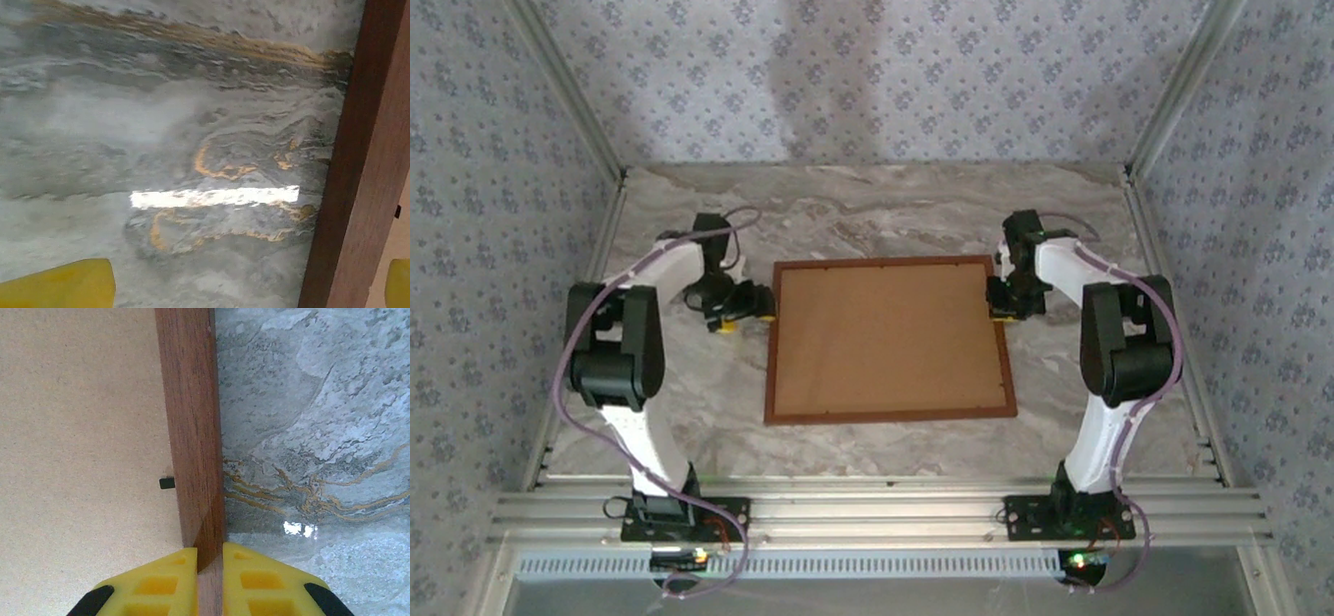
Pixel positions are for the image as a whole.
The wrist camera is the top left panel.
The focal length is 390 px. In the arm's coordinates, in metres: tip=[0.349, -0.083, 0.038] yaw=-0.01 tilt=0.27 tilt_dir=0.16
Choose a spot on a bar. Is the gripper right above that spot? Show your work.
Bar: pixel (387, 97)
Spot straight below the gripper: (228, 223)
Error right in the image ≈ 0.038 m
Error up in the image ≈ 0.040 m
Image right, in the arm's axes = (cos(yaw), sin(yaw)) = (cos(-0.01), sin(-0.01)) = (1.000, -0.010)
Image up, in the arm's axes = (-sin(yaw), cos(yaw)) = (0.010, 1.000)
Move = error right · image right + error up · image up = 0.038 · (1.000, -0.010) + 0.040 · (0.010, 1.000) = (0.038, 0.040) m
Target = tip + move = (0.349, -0.083) + (0.038, 0.040) = (0.387, -0.043) m
Distance to move = √(0.038² + 0.040²) = 0.055 m
Lined up (within 0.02 m)? 0.055 ≥ 0.02, so no
